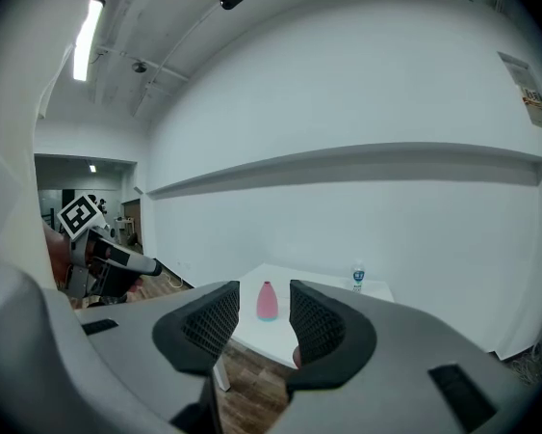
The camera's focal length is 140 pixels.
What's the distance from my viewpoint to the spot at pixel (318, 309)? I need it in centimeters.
7.7 centimeters.
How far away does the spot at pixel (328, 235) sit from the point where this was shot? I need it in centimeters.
85.5 centimeters.
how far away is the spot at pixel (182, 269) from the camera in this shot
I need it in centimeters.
193.6 centimeters.
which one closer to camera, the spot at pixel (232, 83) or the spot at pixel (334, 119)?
The spot at pixel (334, 119).
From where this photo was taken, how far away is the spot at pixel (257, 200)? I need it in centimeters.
111.7 centimeters.
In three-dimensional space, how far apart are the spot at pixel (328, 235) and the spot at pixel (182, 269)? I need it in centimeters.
211.3 centimeters.
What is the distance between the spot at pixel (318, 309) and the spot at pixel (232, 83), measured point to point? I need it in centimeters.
160.1 centimeters.
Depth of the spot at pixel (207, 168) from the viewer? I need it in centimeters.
119.6 centimeters.
